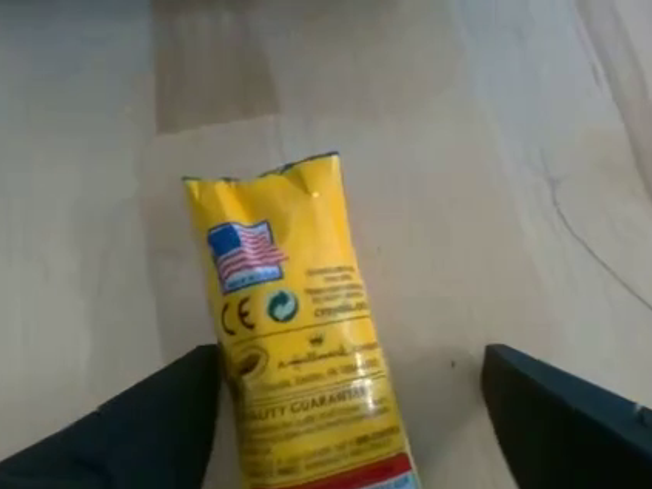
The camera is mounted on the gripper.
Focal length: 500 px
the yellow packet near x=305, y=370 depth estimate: 3.4 inches
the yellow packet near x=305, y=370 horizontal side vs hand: Left
